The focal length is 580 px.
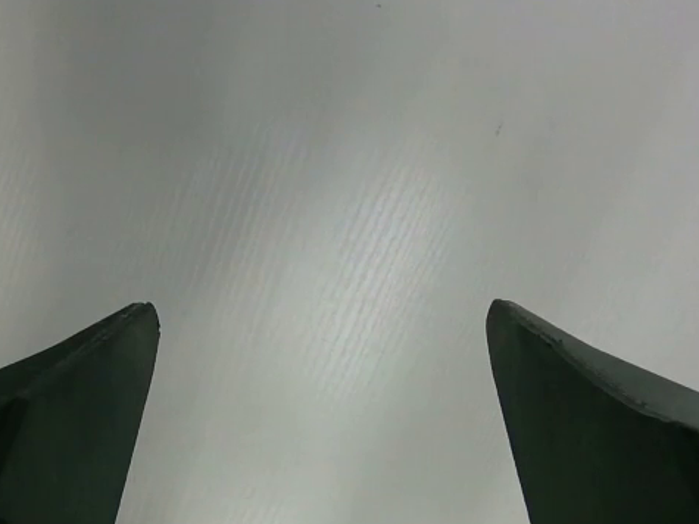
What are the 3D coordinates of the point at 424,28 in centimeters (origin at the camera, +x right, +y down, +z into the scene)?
(3.4, -10.6, 25.8)

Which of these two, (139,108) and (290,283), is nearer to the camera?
(139,108)

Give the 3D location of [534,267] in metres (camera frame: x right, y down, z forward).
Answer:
(0.099, 0.002, 0.316)

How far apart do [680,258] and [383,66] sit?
21.3 cm

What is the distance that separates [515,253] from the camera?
309 mm

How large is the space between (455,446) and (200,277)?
18.0 cm

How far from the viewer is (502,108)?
0.921 feet

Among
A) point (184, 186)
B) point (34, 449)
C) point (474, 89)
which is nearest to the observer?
point (34, 449)

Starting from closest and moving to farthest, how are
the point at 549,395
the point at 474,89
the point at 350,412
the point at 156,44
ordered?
the point at 549,395, the point at 156,44, the point at 474,89, the point at 350,412

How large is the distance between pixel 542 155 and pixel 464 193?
46 mm

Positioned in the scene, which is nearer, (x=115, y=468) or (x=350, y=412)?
(x=115, y=468)

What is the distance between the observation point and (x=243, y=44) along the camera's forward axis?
0.790 feet

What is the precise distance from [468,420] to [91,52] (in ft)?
0.888

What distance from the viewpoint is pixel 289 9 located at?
9.49 inches

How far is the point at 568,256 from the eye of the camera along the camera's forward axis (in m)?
0.320

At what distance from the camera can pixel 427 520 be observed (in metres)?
0.355

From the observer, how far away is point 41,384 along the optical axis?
0.089m

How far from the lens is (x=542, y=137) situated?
0.292 metres

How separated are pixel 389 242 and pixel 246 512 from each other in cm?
16.9

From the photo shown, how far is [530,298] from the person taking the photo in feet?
1.052

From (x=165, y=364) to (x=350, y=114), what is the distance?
14.7 cm

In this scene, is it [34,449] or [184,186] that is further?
[184,186]

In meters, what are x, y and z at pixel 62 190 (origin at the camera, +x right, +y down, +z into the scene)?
(-0.124, -0.031, 0.239)
